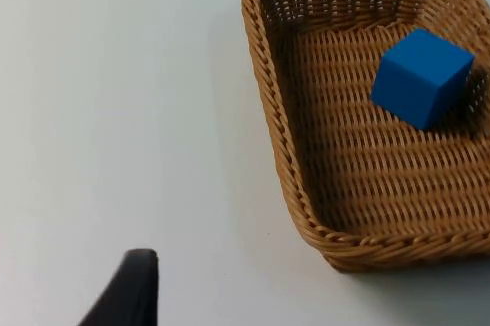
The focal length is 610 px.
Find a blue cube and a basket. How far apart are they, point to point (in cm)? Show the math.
Blue cube: pixel (423, 70), depth ~ 47.3 cm
Basket: pixel (383, 194), depth ~ 46.5 cm
Difference in the image plane ~ 10.0 cm
Depth difference = 47.3 - 46.5 = 0.8 cm
Total distance = sqrt(difference in the image plane**2 + depth difference**2) = sqrt(10.0**2 + 0.8**2) = 10.0 cm
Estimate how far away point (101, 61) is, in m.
0.593
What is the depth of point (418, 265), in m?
0.427
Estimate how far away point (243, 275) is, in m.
0.436
